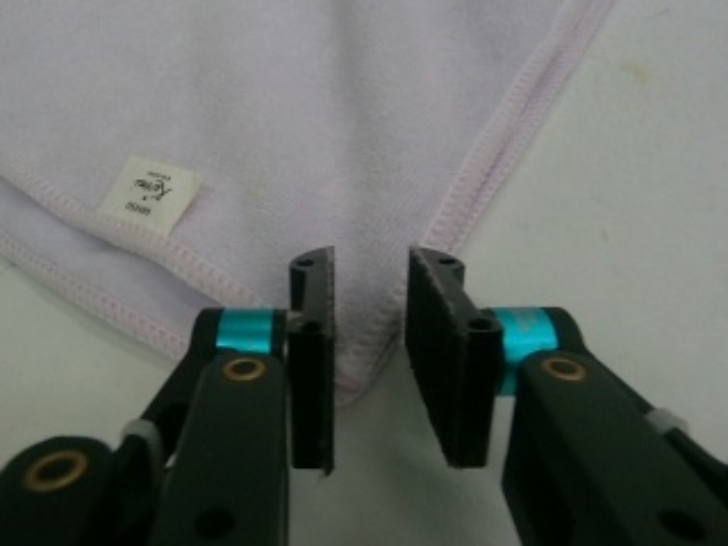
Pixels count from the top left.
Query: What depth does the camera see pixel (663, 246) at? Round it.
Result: 12 cm
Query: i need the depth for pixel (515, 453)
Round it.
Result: 7 cm
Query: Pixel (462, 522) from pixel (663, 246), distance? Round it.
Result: 8 cm
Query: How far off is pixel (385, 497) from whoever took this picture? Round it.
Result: 10 cm
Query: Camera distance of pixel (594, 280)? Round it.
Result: 12 cm
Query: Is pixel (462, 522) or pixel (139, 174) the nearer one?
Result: Pixel (462, 522)
